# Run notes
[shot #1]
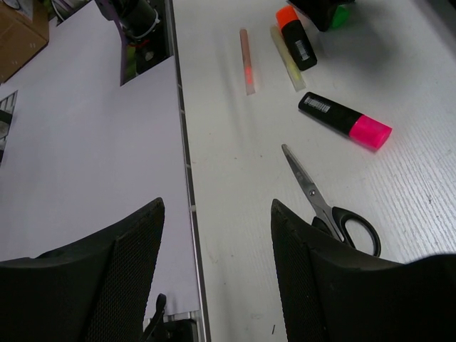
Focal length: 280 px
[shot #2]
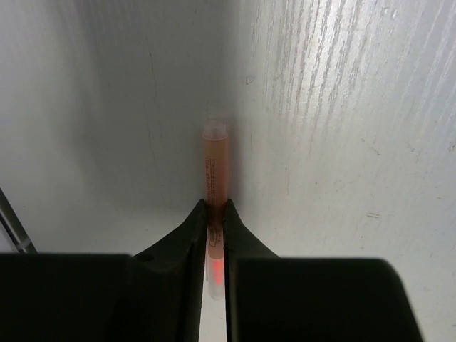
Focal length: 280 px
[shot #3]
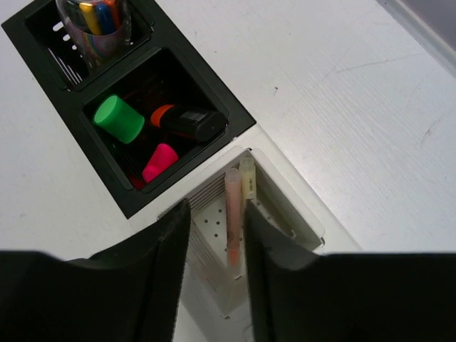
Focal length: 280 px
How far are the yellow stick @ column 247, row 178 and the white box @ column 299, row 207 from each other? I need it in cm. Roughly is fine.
4cm
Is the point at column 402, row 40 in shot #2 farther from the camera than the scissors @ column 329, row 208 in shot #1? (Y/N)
N
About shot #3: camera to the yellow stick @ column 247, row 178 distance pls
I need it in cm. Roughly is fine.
19cm
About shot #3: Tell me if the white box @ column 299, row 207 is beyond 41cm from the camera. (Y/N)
N
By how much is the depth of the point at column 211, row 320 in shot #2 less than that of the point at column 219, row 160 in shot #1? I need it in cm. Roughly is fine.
16cm
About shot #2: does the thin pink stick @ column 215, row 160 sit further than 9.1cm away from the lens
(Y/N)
Y
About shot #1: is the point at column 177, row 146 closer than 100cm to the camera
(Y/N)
Y
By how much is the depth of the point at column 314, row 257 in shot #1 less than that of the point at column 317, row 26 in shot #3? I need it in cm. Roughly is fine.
26cm
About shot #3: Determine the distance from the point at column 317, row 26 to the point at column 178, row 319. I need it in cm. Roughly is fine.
37cm
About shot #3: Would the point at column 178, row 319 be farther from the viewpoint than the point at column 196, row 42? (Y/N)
N
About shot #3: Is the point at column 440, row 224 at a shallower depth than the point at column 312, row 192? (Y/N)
N
